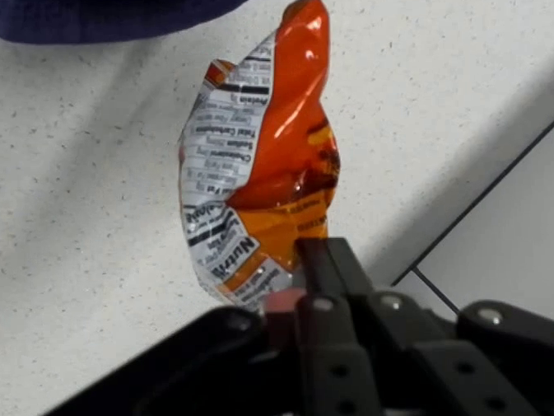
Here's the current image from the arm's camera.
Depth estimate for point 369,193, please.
Roughly 48.2 centimetres.

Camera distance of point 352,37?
Its depth is about 37.2 centimetres.

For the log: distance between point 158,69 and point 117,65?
They're about 2.3 centimetres apart.

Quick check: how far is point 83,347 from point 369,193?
Roughly 24.4 centimetres in a straight line.

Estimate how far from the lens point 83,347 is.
The depth is 41.0 centimetres.

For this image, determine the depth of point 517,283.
Roughly 54.8 centimetres.

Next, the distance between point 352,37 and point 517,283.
Just about 29.3 centimetres.

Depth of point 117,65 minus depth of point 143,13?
Something like 5.9 centimetres.

